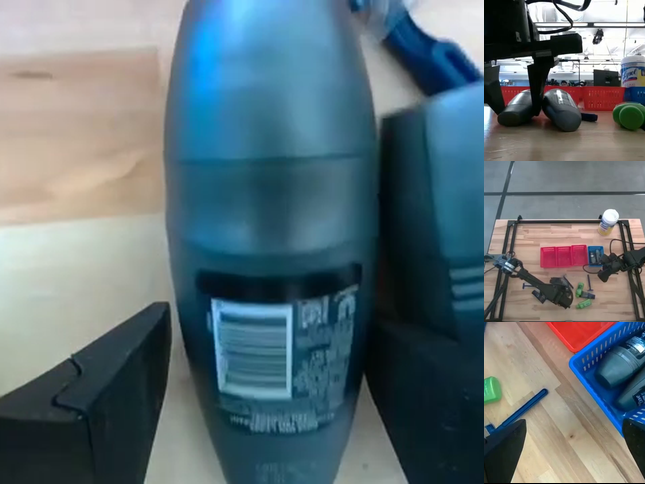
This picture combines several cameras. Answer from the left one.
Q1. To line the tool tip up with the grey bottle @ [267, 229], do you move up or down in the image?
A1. up

